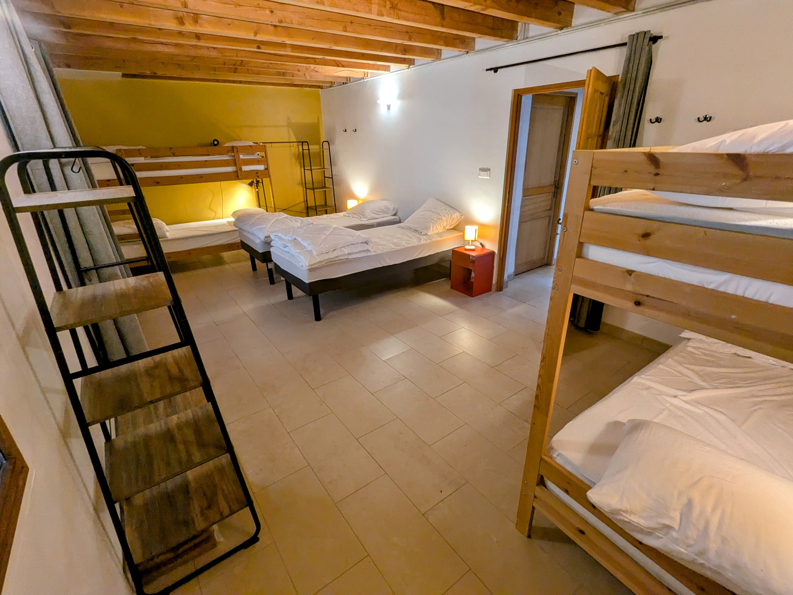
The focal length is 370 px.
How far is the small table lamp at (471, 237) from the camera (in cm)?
401.0
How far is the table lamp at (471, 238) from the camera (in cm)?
401.0
